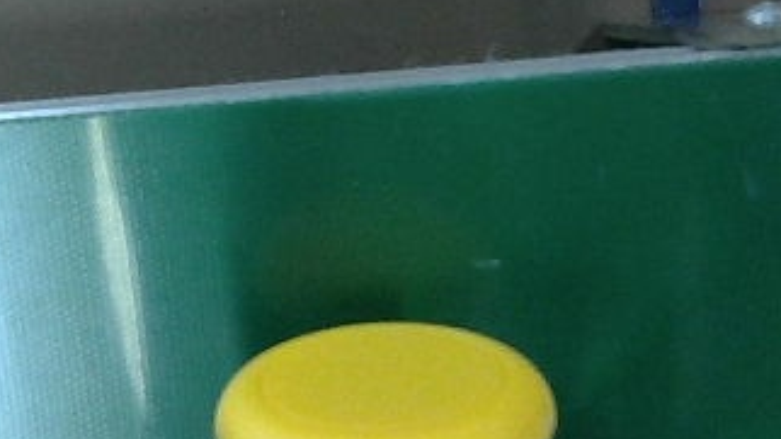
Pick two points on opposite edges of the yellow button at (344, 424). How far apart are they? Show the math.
Actual span ≈ 4.2 cm
Opposite edges: (217, 424), (554, 424)
Span in pixels = 554 - 217 = 337 px
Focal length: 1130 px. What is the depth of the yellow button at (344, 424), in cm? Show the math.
Distance = focal length × actual span / span in pixels = 1130 × 4.2 / 337 = 14.1 cm
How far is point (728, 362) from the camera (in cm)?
15.8
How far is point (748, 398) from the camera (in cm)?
15.9
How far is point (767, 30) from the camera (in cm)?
15.9
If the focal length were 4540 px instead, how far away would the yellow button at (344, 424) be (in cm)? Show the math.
Distance = focal length × actual span / span in pixels = 4540 × 4.2 / 337 = 56.6 cm
